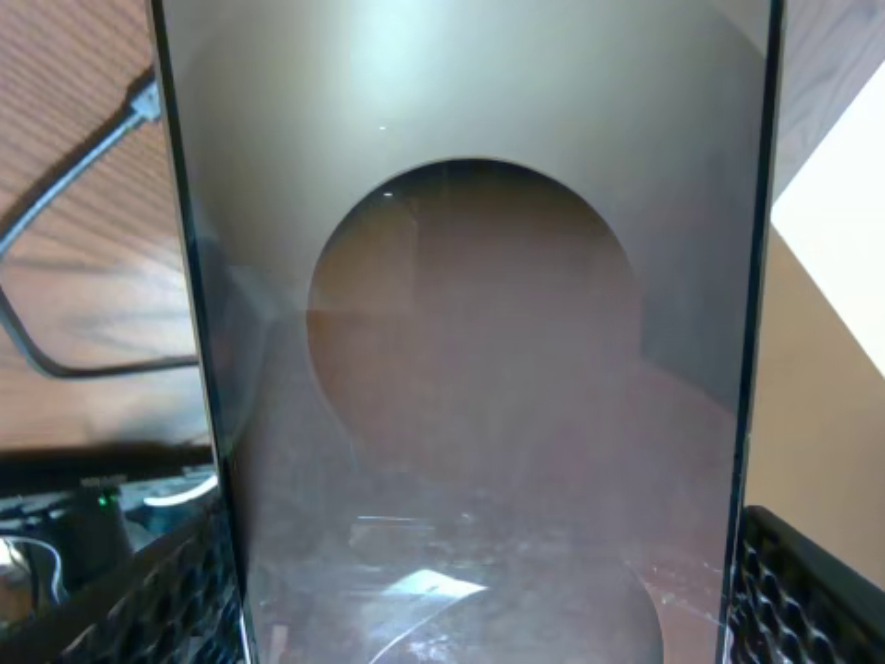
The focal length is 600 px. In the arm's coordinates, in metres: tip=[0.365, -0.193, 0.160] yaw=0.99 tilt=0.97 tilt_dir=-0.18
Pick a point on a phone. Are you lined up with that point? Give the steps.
Phone: at (474, 168)
Spot straight below the gripper: (467, 544)
Gap right in the picture: about 0.025 m
Gap up in the picture: about 0.027 m
Picture right, in the arm's axes = (cos(yaw), sin(yaw)) = (cos(0.99), sin(0.99)) = (0.549, 0.836)
Picture up, in the arm's axes = (-sin(yaw), cos(yaw)) = (-0.836, 0.549)
Move = gap right * picture right + gap up * picture up = 0.025 * (0.549, 0.836) + 0.027 * (-0.836, 0.549) = (-0.009, 0.036) m
Goal = tip + move = (0.365, -0.193) + (-0.009, 0.036) = (0.356, -0.157) m
Distance to move = sqrt((-0.009)^2 + 0.036^2) = 0.037 m
Lined up (within 0.02 m)? 0.037 >= 0.02, so no
